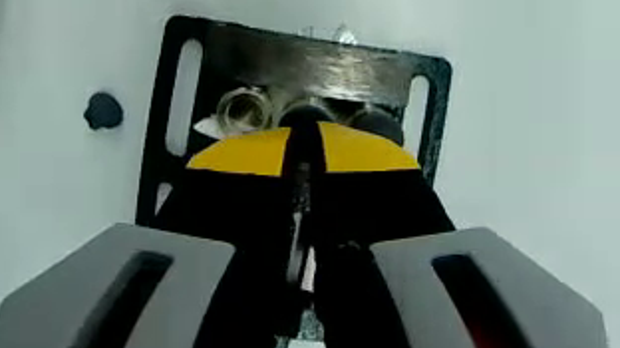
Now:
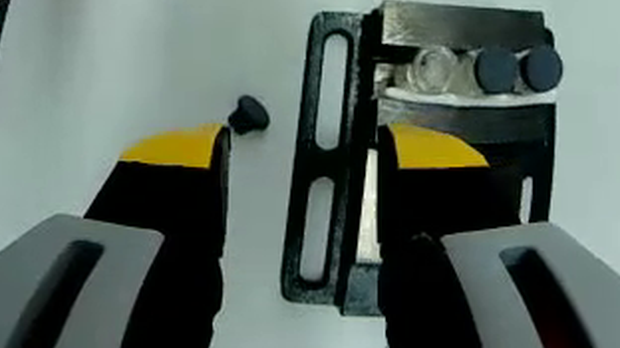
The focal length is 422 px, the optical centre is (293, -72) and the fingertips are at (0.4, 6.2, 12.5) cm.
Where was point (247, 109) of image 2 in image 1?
[100, 107]
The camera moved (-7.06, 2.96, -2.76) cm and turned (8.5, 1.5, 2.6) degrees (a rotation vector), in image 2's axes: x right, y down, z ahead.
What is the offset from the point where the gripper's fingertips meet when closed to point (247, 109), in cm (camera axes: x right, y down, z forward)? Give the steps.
Same point in image 1: (100, 107)
Lens distortion: too large to triangulate
Depth by eye: about 18.0 cm
Right of the camera: about -2.1 cm
Down from the camera: about 8.3 cm
From the fingertips = (right, down, depth) - fingertips = (-2.1, 8.3, 18.0) - (0.4, 6.2, 12.5) = (-2.5, 2.1, 5.5) cm
Between the fingers? no
